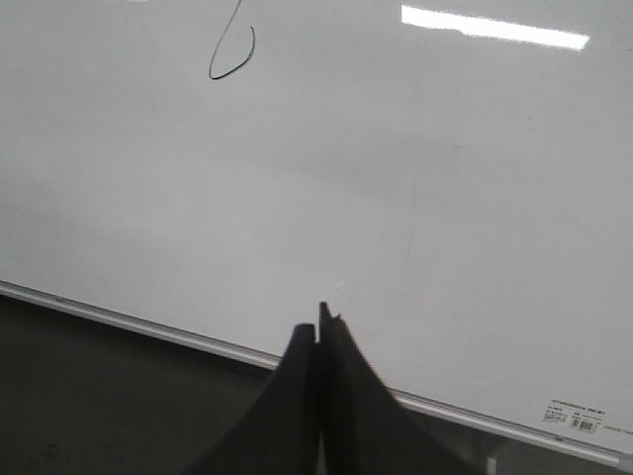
Q1. How far are the point at <401, 279> and the point at <289, 51> from each other? [cm]
A1. Approximately 21.9 centimetres.

Q2. Is the point at <401, 279> in front of the point at <40, 230>, as seen from the camera? Write 1 for yes and 0 for no.
A2. 1

Q3. Now determine: the point at <595, 336> or the point at <497, 70>, which is farther from the camera?
A3. The point at <595, 336>.

Q4. How distant is the point at <497, 70> from the point at <40, 230>? [cm]
A4. Approximately 46.2 centimetres.

Q5. Camera-wise, the point at <465, 168> or the point at <193, 234>, which is closer?
A5. The point at <465, 168>.

Q6. What's the straight distance from the point at <465, 168> over to the point at <193, 234>? [cm]
A6. Approximately 25.8 centimetres.

Q7. The point at <289, 51> closer than 60 centimetres to the lens? Write 1 for yes and 0 for no.
A7. 1

